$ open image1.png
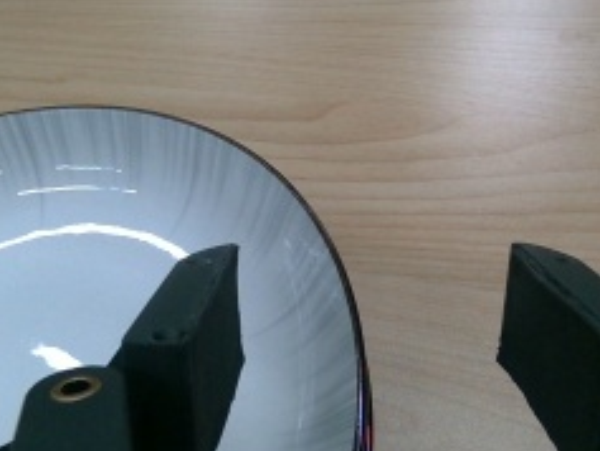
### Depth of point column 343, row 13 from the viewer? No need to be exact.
Approximately 29 centimetres.

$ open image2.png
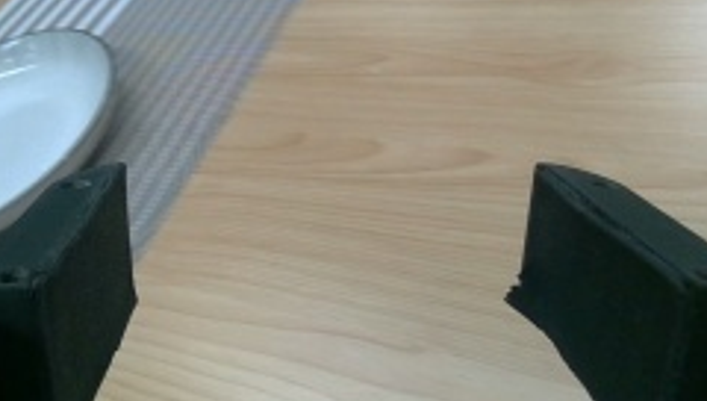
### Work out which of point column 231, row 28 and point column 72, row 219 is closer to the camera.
Point column 72, row 219 is in front.

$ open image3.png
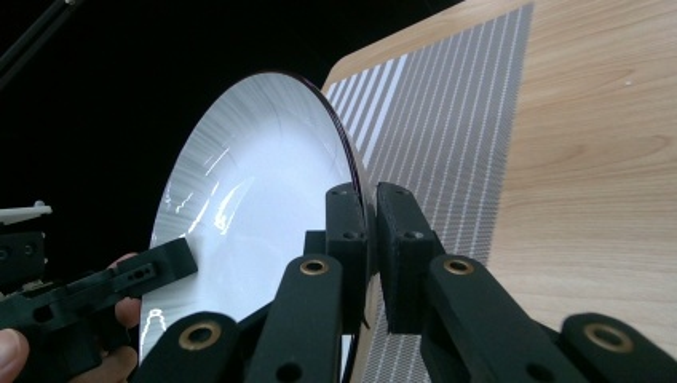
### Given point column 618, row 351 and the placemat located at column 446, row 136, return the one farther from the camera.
Probably the placemat located at column 446, row 136.

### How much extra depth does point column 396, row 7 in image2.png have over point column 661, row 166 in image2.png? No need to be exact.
That's about 11 centimetres.

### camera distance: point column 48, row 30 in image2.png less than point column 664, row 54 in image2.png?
no

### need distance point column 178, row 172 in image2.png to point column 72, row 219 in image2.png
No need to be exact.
That's roughly 26 centimetres.

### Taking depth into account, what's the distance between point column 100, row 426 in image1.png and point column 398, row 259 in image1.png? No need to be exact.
Close to 14 centimetres.

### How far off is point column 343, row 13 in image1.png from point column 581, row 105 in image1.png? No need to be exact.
Roughly 13 centimetres.

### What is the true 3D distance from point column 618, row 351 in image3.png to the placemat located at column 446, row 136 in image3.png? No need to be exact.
Around 29 centimetres, point to point.

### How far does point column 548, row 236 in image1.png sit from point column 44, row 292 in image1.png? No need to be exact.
About 16 centimetres apart.

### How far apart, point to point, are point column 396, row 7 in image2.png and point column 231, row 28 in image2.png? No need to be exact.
Straight line: 11 centimetres.

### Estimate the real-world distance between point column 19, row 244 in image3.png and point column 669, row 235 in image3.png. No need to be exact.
Just about 38 centimetres.

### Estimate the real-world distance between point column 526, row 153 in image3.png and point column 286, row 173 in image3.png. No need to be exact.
About 19 centimetres apart.

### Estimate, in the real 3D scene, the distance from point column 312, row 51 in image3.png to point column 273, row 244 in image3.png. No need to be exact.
About 127 centimetres, straight-line.

